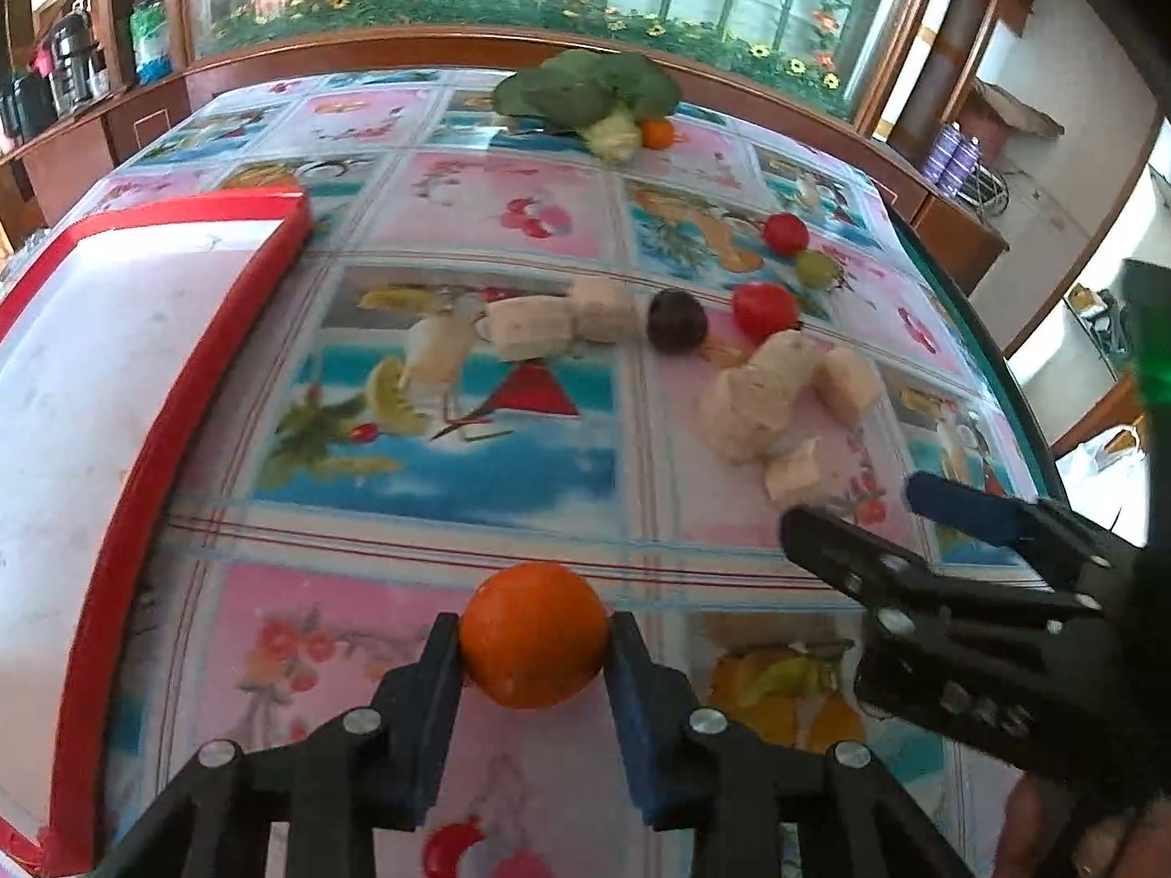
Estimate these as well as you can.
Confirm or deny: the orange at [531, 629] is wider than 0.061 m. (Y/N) N
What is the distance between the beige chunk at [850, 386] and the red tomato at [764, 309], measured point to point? About 0.052 m
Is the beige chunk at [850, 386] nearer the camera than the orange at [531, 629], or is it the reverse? The orange
